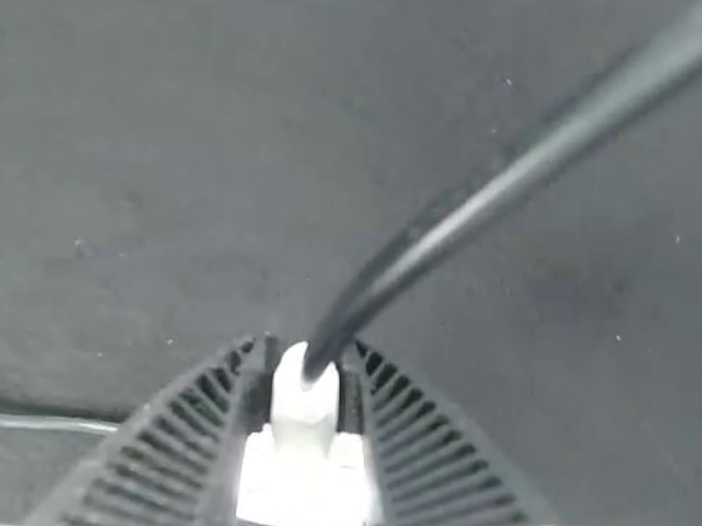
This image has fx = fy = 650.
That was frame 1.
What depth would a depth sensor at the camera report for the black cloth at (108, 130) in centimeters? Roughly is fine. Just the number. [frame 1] 21
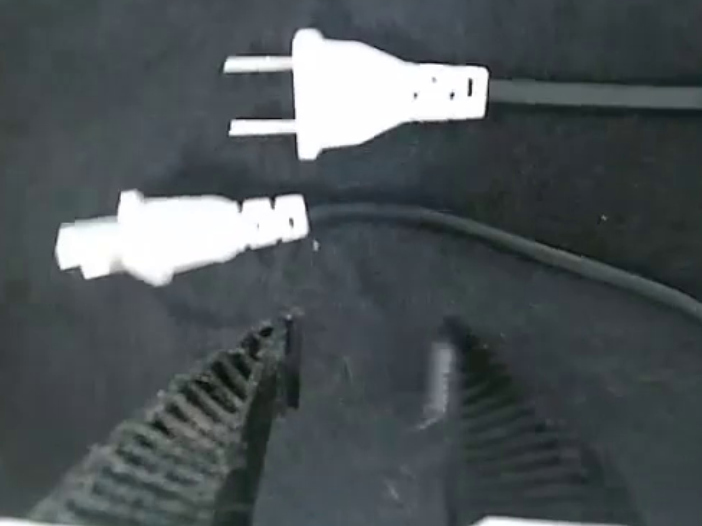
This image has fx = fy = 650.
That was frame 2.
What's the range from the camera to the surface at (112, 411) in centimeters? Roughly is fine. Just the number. 17
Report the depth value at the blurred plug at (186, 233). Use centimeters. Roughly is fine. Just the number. 15
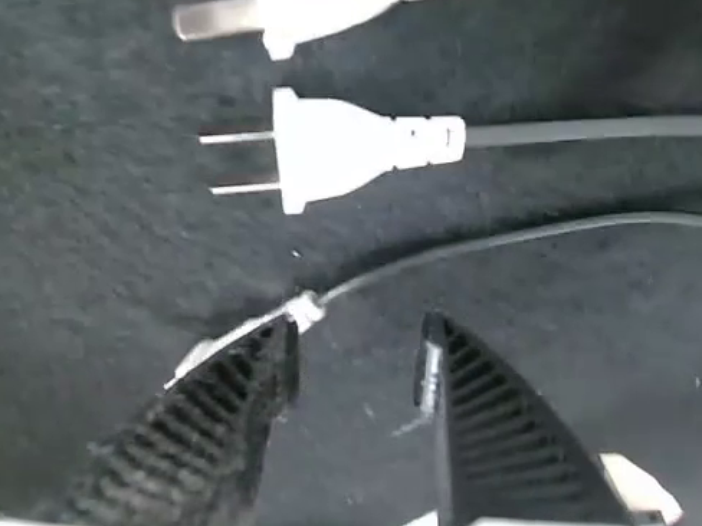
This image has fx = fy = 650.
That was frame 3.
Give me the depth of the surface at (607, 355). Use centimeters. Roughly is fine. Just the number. 20
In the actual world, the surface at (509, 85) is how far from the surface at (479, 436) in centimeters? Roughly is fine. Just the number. 7
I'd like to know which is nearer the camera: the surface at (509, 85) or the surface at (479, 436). surface at (479, 436)
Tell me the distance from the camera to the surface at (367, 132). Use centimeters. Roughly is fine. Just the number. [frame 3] 13
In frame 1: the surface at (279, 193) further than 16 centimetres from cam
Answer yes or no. Yes.
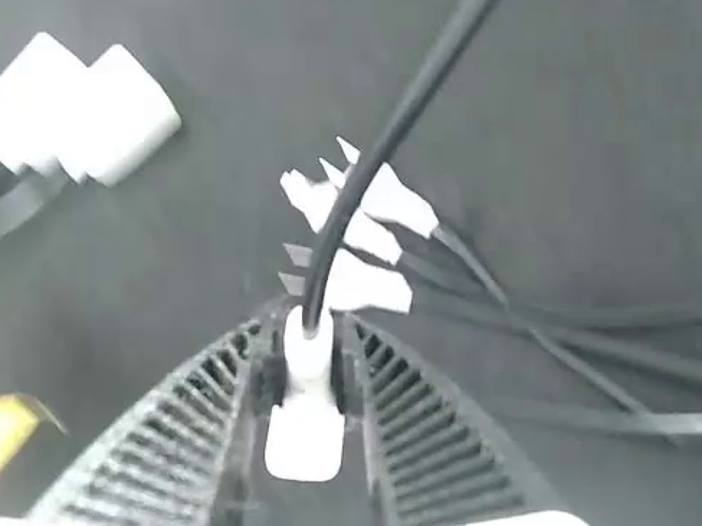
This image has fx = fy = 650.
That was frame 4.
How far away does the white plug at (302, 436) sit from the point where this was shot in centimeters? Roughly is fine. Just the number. 13
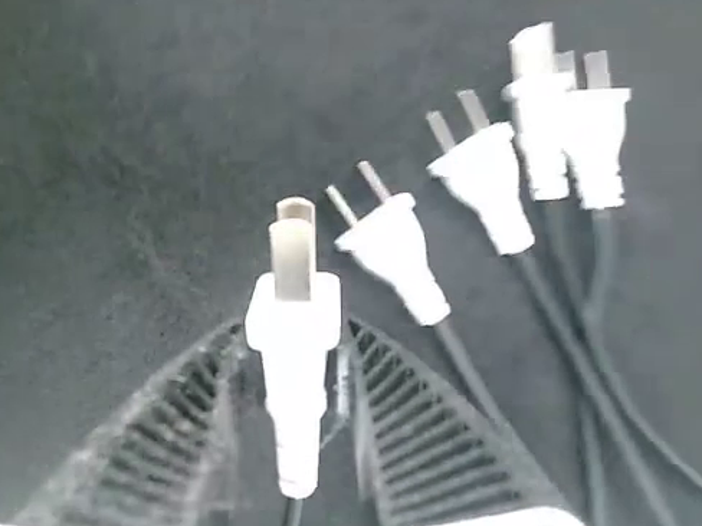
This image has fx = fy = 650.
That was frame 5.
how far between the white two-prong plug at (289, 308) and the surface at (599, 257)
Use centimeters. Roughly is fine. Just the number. 14
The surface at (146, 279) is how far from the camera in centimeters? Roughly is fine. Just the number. 18
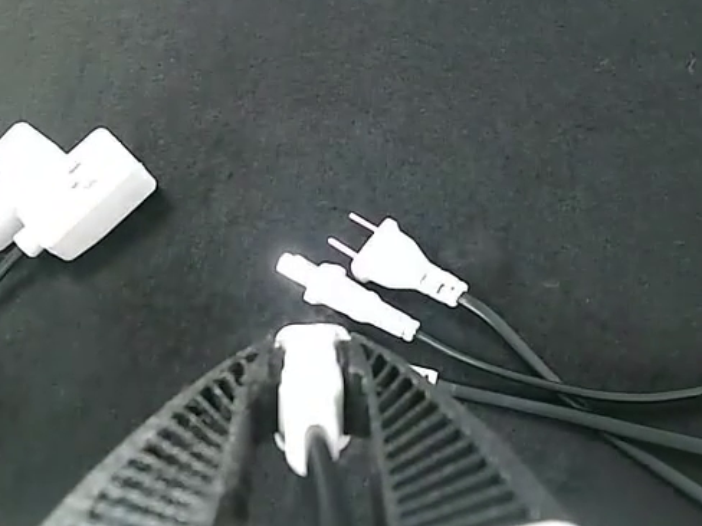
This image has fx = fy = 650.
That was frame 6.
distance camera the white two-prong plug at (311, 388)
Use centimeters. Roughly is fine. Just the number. 12
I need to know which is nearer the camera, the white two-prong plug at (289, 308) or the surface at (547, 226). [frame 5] white two-prong plug at (289, 308)
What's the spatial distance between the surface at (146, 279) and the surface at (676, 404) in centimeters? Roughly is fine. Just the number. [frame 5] 18
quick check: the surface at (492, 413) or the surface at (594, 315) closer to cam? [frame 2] surface at (492, 413)
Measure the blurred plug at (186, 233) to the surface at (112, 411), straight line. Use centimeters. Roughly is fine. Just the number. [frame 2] 6
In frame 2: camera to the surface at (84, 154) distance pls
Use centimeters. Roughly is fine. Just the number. 15
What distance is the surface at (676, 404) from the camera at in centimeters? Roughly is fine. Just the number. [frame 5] 22
